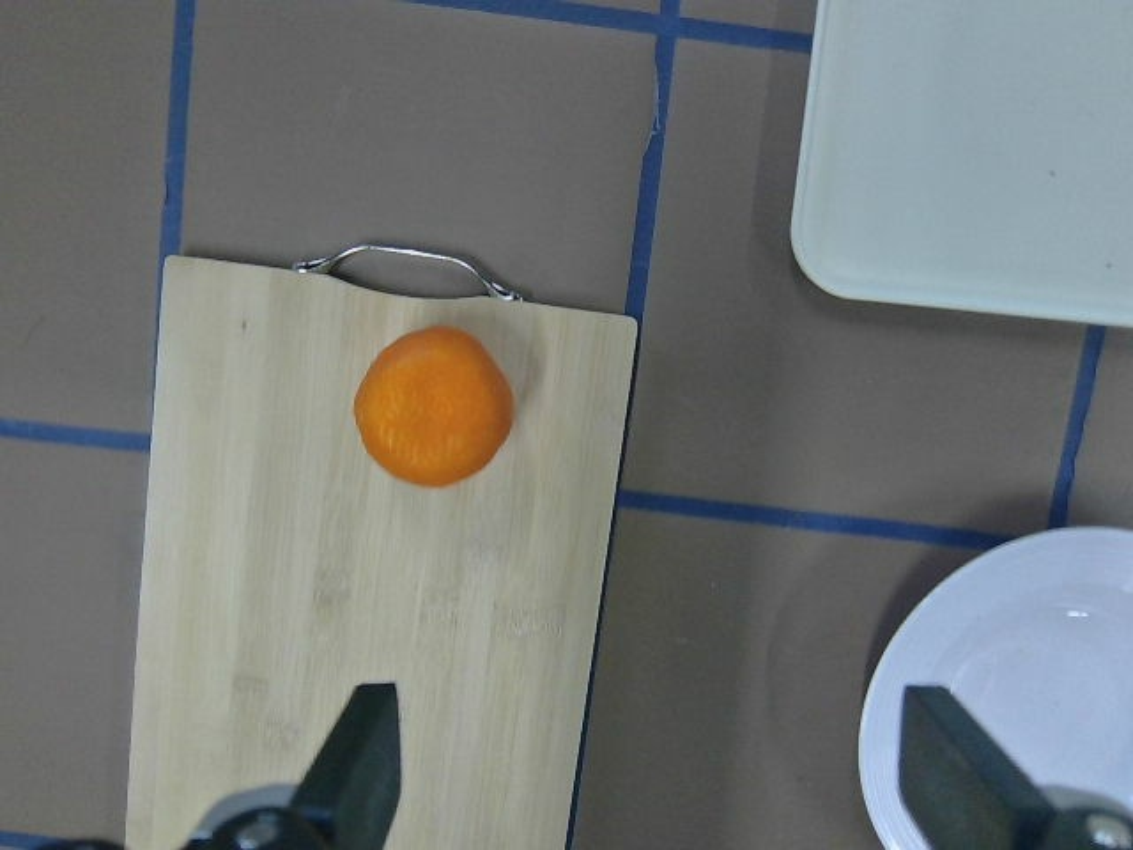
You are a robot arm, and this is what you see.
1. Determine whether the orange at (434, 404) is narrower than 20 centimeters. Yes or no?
yes
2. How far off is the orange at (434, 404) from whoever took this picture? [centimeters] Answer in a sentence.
The orange at (434, 404) is at a depth of 36 centimeters.
